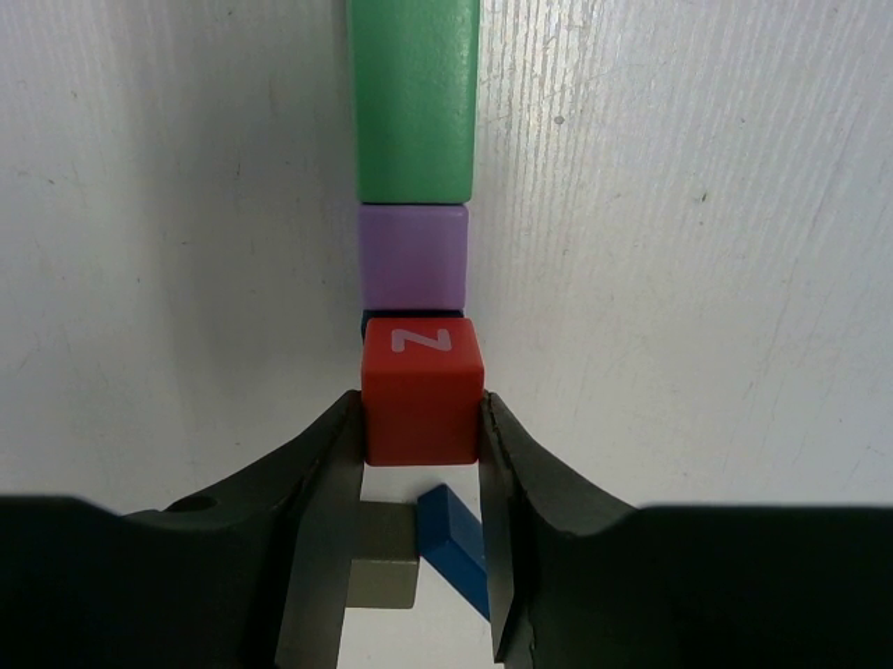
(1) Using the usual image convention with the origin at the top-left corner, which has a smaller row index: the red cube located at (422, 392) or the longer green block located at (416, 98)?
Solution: The longer green block.
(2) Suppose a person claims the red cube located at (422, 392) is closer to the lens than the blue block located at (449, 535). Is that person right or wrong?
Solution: Right.
